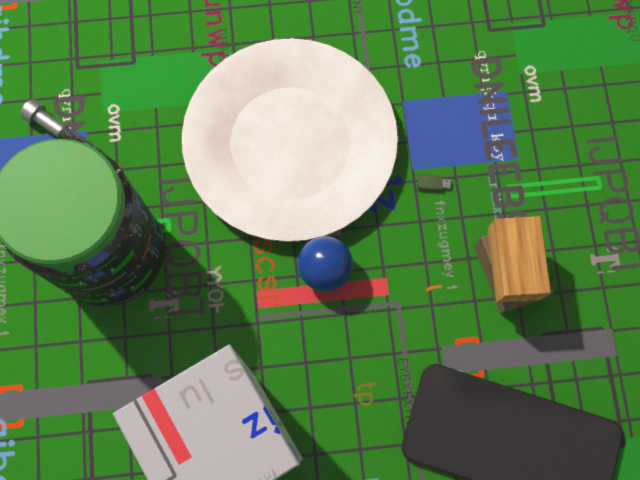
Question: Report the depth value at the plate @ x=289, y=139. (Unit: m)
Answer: 0.671m

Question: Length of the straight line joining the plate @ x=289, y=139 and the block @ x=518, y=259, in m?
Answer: 0.211m

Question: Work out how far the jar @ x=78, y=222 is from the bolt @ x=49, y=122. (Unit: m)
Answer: 0.189m

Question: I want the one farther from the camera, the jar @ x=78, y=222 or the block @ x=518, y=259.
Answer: The block

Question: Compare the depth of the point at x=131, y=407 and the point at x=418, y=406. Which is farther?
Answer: The point at x=418, y=406

